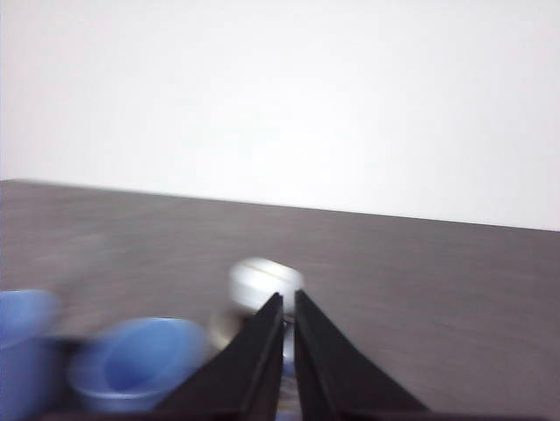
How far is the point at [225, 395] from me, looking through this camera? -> 7.0 cm.
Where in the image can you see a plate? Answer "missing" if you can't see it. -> missing
